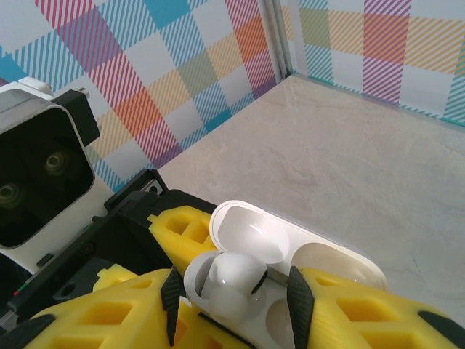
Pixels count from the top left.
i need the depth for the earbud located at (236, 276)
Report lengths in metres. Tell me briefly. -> The earbud located at (236, 276) sits 0.087 m from the camera.
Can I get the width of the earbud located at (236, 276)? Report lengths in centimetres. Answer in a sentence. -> To fit around the earbud located at (236, 276), the fingers should spread 1.5 cm.
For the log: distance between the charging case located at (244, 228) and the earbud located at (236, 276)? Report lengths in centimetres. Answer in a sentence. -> Measured point to point, the charging case located at (244, 228) and the earbud located at (236, 276) are 1.9 cm apart.
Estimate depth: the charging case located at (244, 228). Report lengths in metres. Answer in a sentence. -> The camera sees the charging case located at (244, 228) at a depth of 0.102 m.
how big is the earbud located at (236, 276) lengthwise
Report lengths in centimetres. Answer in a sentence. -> Physically, the earbud located at (236, 276) is about 2.2 cm in length.
